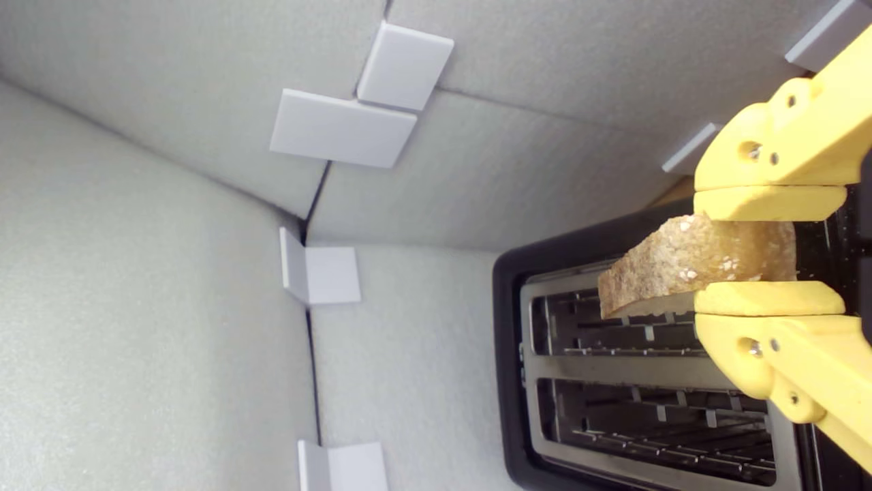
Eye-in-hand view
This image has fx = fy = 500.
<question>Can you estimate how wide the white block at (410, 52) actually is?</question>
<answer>Approximately 6.2 cm</answer>
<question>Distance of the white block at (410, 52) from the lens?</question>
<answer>Approximately 41.2 cm</answer>
